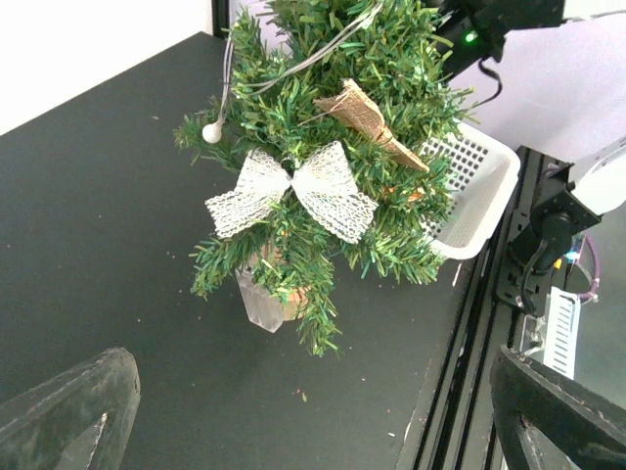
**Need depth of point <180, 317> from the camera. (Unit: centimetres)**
44.7cm.

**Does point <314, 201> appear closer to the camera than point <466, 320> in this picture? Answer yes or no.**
yes

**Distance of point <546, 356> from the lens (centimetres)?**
48.9cm from the camera.

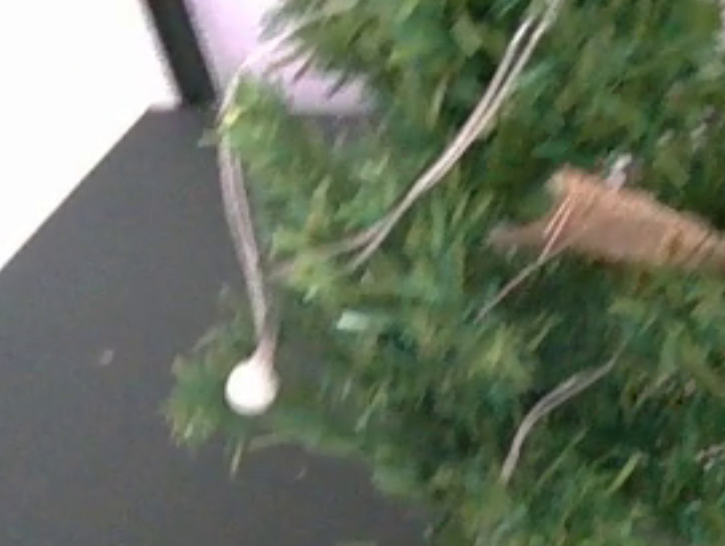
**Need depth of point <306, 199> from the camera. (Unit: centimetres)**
26.3cm.

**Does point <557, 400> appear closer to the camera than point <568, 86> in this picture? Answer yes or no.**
no

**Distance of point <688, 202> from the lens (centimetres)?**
27.9cm from the camera.

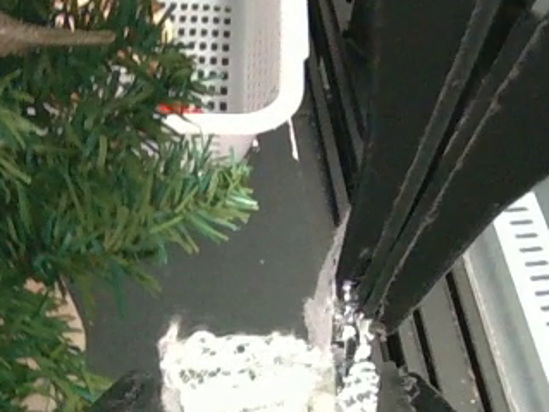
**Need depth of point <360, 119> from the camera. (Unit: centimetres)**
52.3cm.

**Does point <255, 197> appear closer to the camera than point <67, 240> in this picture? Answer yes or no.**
no

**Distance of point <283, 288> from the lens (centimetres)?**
45.2cm from the camera.

